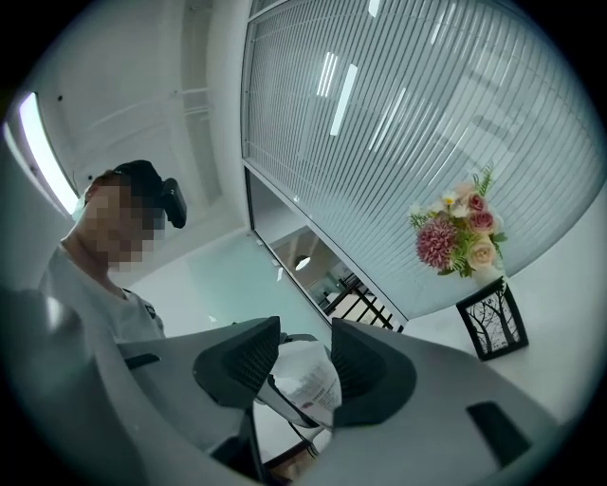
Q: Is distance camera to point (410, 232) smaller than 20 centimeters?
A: Nope
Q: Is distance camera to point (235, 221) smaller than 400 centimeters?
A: Yep
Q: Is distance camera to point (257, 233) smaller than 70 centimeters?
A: Nope
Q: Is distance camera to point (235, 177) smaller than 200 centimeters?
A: Yep
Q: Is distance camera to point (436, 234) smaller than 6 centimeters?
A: Nope
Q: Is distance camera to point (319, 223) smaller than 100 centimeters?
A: Yep
